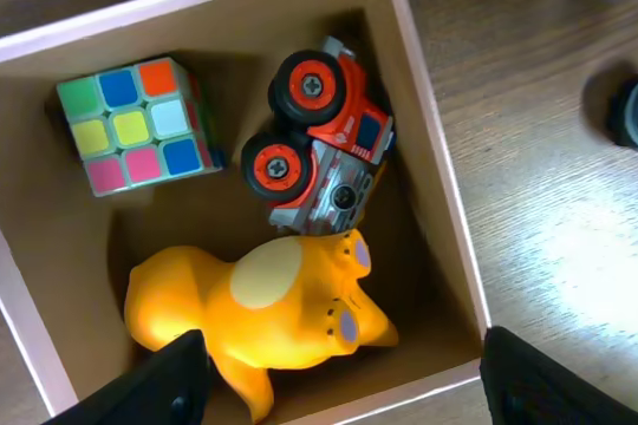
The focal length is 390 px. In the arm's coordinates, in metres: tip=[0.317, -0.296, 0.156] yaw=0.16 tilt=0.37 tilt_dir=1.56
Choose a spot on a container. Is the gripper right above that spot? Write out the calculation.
Container: pixel (455, 213)
Where the gripper would land: (335, 264)
Offset right in the image ≈ 0.050 m
Offset up in the image ≈ 0.028 m
Image right, in the arm's axes = (cos(yaw), sin(yaw)) = (cos(0.16), sin(0.16)) = (0.987, 0.159)
Image up, in the arm's axes = (-sin(yaw), cos(yaw)) = (-0.159, 0.987)
Move = offset right × image right + offset up × image up = 0.050 × (0.987, 0.159) + 0.028 × (-0.159, 0.987) = (0.045, 0.036) m
New position = tip + move = (0.317, -0.296) + (0.045, 0.036) = (0.362, -0.260) m
Distance to move = √(0.045² + 0.036²) = 0.058 m
Lined up (within 0.02 m)? 0.058 ≥ 0.02, so no
